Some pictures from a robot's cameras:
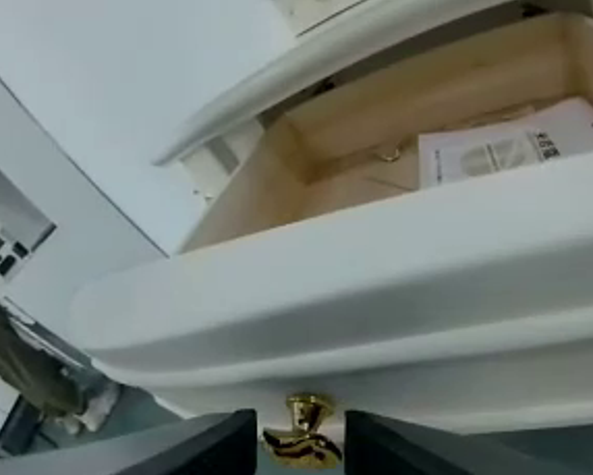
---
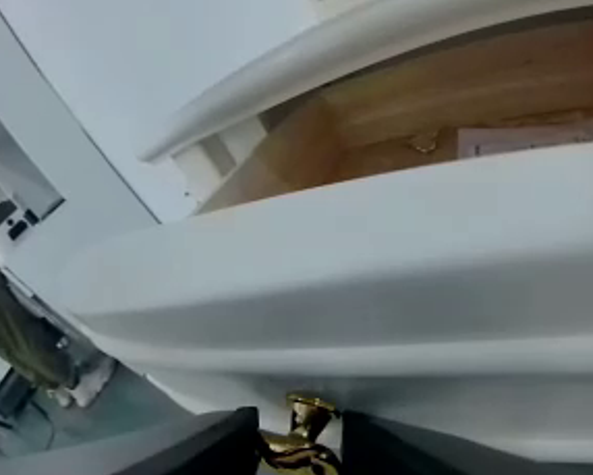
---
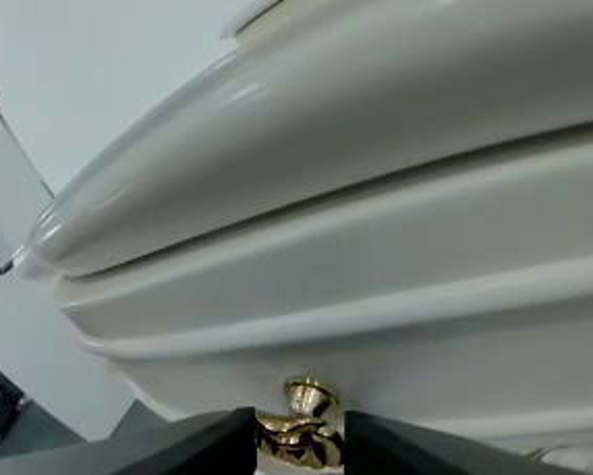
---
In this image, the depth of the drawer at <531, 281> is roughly 6.1 cm.
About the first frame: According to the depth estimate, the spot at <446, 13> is 17.7 cm from the camera.
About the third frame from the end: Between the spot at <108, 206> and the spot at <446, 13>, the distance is 141.8 cm.
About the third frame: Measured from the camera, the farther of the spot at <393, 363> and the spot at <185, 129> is the spot at <393, 363>.
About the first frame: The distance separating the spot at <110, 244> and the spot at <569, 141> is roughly 146.5 cm.
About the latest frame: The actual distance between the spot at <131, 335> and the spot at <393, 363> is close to 10.8 cm.
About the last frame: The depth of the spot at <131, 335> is 12.4 cm.
